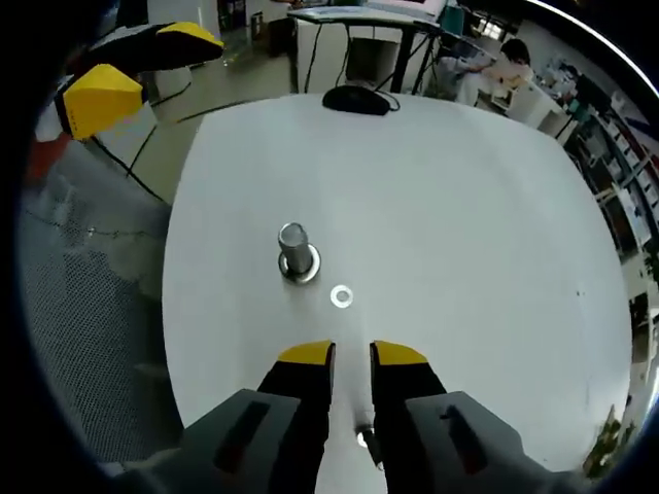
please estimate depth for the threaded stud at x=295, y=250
13.6 cm
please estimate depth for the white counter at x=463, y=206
24.6 cm
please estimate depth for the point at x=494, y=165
30.2 cm
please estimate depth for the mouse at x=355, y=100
29.7 cm
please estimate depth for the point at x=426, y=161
27.5 cm
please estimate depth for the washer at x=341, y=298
18.5 cm
